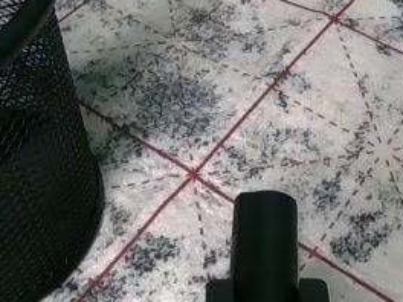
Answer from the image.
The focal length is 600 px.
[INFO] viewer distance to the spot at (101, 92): 24.1 cm
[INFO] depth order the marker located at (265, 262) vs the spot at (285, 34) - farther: The spot at (285, 34)
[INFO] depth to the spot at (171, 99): 23.7 cm
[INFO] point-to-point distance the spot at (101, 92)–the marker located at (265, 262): 10.9 cm
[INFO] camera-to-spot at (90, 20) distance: 26.6 cm
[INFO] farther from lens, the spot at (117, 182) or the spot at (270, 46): The spot at (270, 46)
